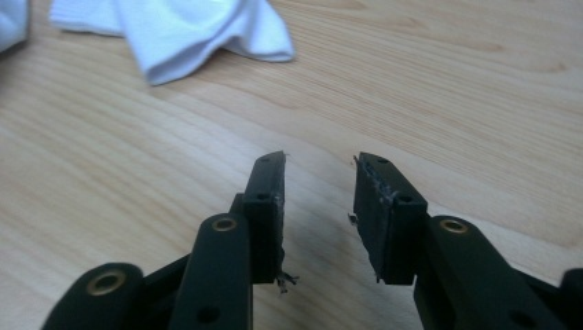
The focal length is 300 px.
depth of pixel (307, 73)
16 centimetres, roughly.
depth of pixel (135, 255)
12 centimetres, roughly.
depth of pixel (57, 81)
16 centimetres, roughly.
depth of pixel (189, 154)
14 centimetres, roughly.
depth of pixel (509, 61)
17 centimetres, roughly.
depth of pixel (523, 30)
18 centimetres, roughly.
